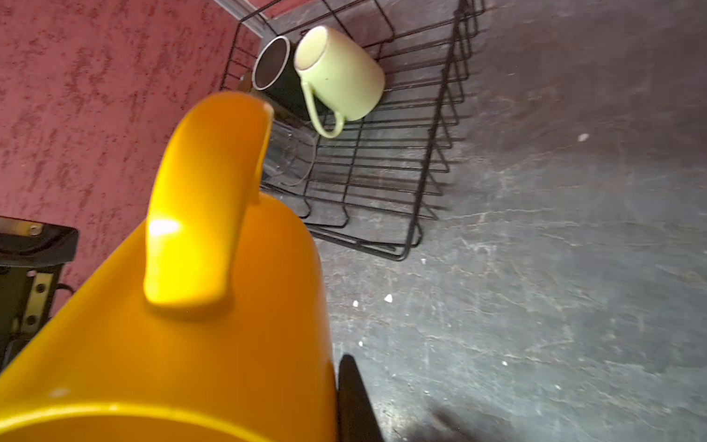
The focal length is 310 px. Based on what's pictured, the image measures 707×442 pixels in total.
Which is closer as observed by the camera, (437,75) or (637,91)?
(637,91)

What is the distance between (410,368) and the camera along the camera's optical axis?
1.170 feet

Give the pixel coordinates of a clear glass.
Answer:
(291,156)

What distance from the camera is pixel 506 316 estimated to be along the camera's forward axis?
1.030 ft

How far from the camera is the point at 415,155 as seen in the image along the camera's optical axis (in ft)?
1.33

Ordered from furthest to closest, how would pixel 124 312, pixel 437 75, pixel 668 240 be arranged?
pixel 437 75 → pixel 668 240 → pixel 124 312

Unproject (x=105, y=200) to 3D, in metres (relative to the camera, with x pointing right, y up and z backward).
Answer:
(-0.516, 0.039, -0.599)

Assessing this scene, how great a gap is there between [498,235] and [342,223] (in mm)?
203

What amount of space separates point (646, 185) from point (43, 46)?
850 millimetres

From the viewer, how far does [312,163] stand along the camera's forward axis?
1.585 ft

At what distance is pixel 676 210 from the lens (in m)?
0.26

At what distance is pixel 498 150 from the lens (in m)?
0.35

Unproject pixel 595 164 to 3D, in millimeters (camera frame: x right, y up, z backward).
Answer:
(209, 47, -296)

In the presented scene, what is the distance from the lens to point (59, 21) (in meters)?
0.49

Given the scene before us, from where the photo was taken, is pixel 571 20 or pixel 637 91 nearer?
pixel 637 91

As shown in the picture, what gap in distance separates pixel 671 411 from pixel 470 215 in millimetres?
186

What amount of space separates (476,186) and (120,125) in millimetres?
678

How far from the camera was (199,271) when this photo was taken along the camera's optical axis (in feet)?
0.19
